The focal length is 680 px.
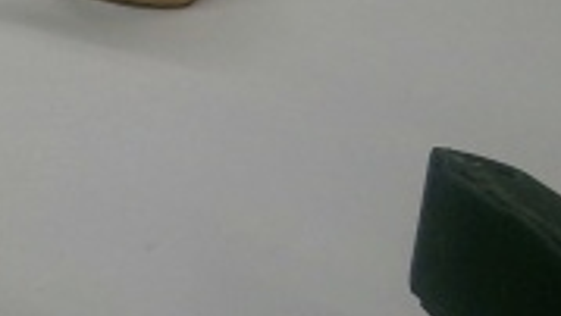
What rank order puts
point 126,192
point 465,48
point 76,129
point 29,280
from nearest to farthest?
point 29,280 < point 126,192 < point 76,129 < point 465,48

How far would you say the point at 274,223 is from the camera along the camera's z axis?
0.202 metres

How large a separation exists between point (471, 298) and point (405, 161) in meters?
0.135

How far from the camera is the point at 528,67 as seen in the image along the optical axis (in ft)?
0.895

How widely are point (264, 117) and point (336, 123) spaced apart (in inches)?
0.95

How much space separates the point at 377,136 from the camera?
0.236 m

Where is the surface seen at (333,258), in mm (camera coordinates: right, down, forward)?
(14, 28, 194)

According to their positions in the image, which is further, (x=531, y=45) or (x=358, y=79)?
(x=531, y=45)

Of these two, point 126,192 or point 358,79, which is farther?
point 358,79

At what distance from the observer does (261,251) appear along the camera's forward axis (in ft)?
0.634

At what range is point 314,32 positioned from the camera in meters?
0.285

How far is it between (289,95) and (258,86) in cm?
1.2

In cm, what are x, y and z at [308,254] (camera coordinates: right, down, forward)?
(0.7, 2.7, 19.4)

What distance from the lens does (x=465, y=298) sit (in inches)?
3.74

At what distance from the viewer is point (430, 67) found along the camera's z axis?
27.0cm

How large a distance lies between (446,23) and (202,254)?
15.8 cm

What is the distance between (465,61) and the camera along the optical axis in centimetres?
27.3

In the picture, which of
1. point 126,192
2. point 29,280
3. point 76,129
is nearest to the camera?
point 29,280

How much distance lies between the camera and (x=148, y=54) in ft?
0.875

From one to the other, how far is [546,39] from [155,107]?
0.509ft

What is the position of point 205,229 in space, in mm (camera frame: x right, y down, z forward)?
(-22, 21, 198)

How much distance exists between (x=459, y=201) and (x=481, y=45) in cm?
20.1

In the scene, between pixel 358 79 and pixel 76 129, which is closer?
pixel 76 129
